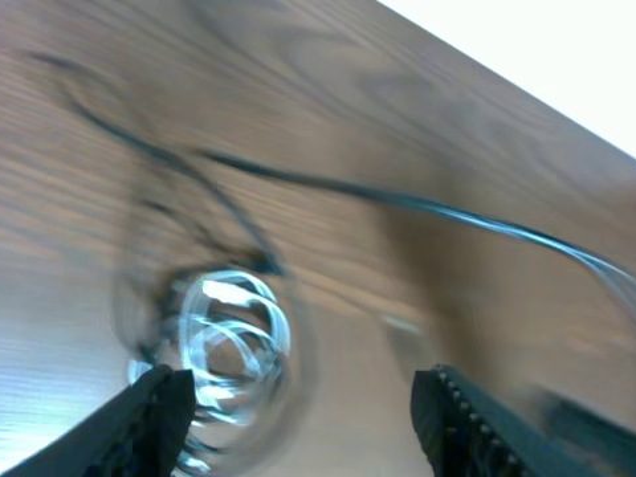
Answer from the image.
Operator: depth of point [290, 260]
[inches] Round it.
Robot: About 16 in.
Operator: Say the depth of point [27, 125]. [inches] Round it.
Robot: About 12 in.
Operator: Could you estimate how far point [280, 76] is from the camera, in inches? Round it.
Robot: About 17 in.
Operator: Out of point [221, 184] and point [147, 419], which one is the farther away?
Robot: Point [221, 184].
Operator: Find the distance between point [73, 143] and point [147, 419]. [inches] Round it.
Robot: About 13 in.
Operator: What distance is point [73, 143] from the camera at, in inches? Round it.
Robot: About 13 in.
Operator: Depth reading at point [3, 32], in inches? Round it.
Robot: About 12 in.
